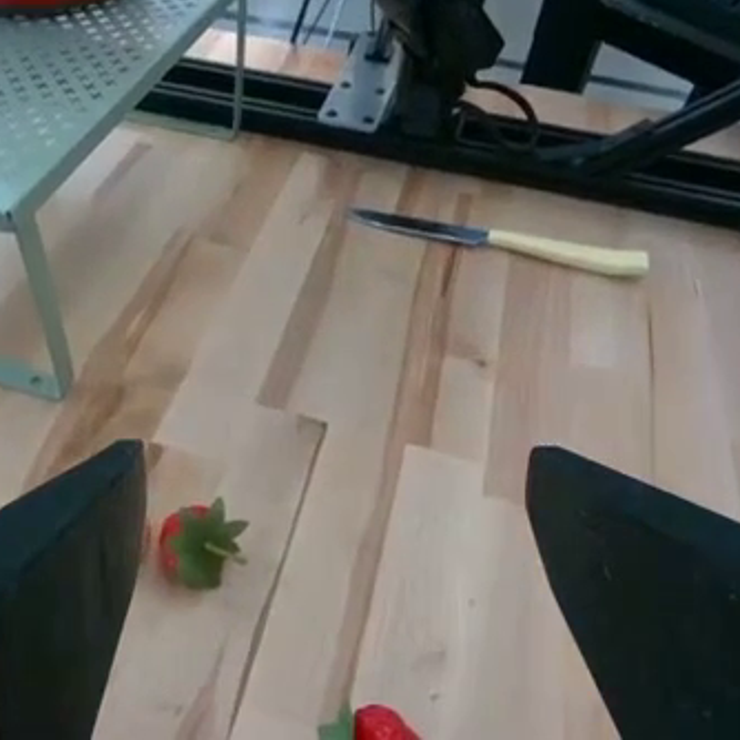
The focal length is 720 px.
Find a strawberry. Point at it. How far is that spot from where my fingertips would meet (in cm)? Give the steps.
Where the fingertips would meet: at (341, 473), depth ~ 11.0 cm
Strawberry: at (202, 532), depth ~ 31.7 cm
Ahead = object depth - fingertip depth = 31.7 - 11.0 = 20.7 cm
Right of the fingertips ~ -4.2 cm
Down from the fingertips ~ 6.3 cm
Total distance = sqrt(ahead**2 + right**2 + down**2) = sqrt(20.7**2 + (-4.2)**2 + 6.3**2) = 22.0 cm
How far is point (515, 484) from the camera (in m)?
0.375
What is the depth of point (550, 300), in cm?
47.7
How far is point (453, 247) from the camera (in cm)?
51.2
